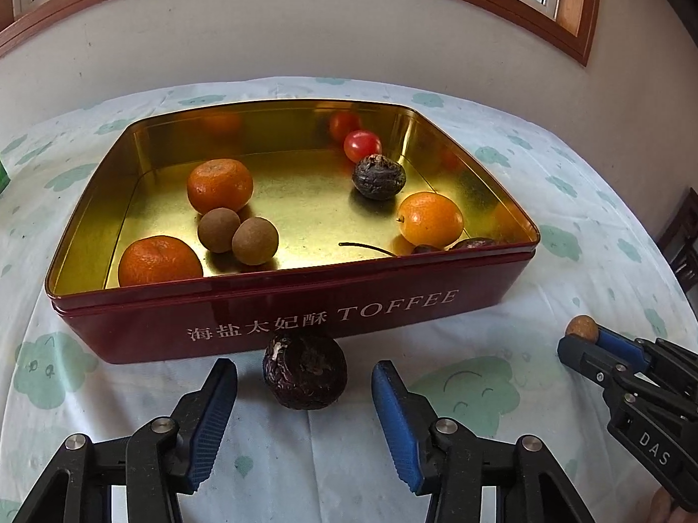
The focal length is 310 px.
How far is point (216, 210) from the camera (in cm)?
16.1
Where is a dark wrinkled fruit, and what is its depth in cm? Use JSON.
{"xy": [303, 370], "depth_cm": 10.8}
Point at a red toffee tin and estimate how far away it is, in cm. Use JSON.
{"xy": [351, 311], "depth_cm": 12.5}
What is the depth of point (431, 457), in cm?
6.6
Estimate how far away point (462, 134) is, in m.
0.327
